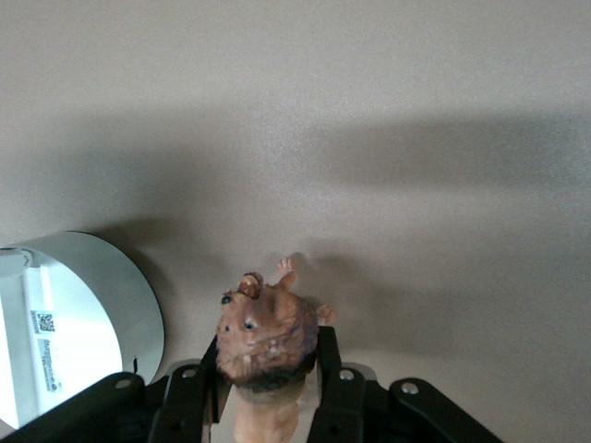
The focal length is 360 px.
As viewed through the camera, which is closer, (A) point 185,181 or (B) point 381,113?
(B) point 381,113

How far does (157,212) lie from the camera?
201mm

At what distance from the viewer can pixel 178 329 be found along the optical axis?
211 millimetres

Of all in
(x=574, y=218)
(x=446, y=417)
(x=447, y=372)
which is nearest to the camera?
(x=446, y=417)

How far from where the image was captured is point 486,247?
0.164 metres

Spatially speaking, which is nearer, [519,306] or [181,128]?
[519,306]

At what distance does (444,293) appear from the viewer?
0.172 metres

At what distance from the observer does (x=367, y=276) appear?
0.179 meters

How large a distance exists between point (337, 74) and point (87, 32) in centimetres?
14.0

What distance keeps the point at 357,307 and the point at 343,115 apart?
0.313ft

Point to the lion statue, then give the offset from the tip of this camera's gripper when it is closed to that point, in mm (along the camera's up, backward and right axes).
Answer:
(266,336), offset (28, 54, 0)

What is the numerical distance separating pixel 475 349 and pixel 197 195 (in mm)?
162

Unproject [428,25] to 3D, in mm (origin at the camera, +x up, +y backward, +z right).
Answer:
(87, -154, 56)

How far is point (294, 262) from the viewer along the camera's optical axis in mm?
184

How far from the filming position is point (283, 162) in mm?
179

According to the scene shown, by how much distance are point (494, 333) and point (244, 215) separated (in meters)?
0.136

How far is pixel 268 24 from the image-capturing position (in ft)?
0.557

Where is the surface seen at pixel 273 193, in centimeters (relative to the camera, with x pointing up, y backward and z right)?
(1.6, -18.3, -1.3)
